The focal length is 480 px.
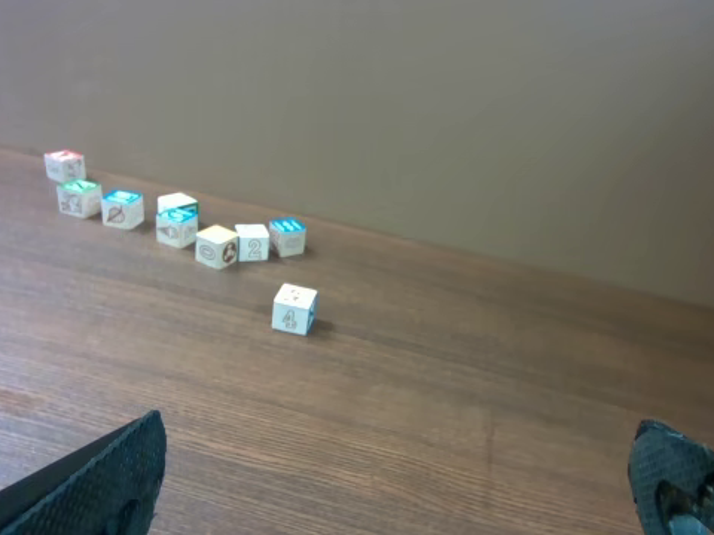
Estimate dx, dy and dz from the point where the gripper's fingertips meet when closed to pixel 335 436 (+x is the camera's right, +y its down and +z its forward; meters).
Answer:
(-0.022, 0.078, 0.230)

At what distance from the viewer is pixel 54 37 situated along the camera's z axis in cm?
60.2

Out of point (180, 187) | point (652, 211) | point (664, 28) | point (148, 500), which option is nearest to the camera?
point (148, 500)

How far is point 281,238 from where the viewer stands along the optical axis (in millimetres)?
520

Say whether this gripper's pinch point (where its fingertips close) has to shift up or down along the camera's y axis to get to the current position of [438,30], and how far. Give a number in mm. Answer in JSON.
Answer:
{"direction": "up", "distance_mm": 293}

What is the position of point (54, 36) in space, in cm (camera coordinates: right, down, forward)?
(-35.8, -27.5, 60.1)

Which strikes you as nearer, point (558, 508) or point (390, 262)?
point (558, 508)

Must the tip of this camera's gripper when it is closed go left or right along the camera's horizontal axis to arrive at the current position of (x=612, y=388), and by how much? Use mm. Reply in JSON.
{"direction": "right", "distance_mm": 219}

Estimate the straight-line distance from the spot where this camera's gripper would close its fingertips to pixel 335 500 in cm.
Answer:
21.4

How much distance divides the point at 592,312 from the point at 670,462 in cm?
50.3

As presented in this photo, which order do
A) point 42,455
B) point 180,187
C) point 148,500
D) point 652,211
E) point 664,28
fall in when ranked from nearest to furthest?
point 148,500, point 42,455, point 664,28, point 652,211, point 180,187

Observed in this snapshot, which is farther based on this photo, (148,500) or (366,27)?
(366,27)

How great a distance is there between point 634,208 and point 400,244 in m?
0.29

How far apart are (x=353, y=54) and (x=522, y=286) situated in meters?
0.33

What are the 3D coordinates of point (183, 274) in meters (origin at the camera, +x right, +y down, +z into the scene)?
(-0.162, 0.006, 0.472)

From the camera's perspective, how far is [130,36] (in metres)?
0.58

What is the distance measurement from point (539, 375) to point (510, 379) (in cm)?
3.0

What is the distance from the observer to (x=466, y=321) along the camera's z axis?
1.545ft

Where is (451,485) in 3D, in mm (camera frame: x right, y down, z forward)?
(60, 138, 300)

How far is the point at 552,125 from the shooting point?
0.54 m

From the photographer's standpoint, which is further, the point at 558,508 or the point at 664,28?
the point at 664,28

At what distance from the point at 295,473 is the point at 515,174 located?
1.413 feet

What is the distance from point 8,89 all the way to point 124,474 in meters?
0.73

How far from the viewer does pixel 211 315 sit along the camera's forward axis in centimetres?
42.1

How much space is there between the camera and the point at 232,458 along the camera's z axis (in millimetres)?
299

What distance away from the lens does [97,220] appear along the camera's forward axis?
53.9 centimetres

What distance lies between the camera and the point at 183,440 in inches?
12.02
